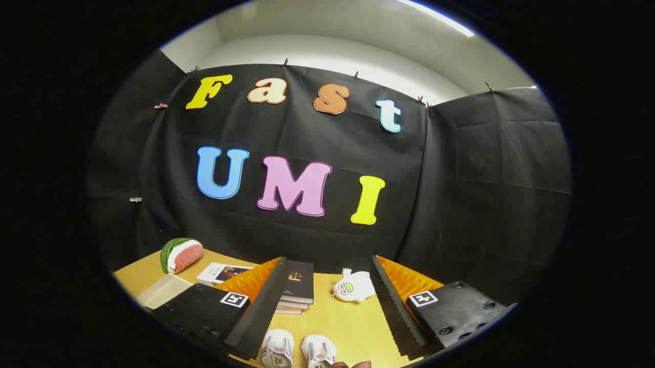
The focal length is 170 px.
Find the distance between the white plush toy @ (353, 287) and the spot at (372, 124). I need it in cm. That's roughly 99 centimetres.
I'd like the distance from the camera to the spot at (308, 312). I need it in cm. Estimated at 43 centimetres.
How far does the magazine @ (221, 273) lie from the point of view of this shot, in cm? That's 47 centimetres.
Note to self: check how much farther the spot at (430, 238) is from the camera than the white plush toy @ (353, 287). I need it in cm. Roughly 39 centimetres.
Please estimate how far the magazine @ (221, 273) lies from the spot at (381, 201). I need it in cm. My estimate is 92 centimetres.
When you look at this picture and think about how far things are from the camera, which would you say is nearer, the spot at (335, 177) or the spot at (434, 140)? The nearer one is the spot at (335, 177).
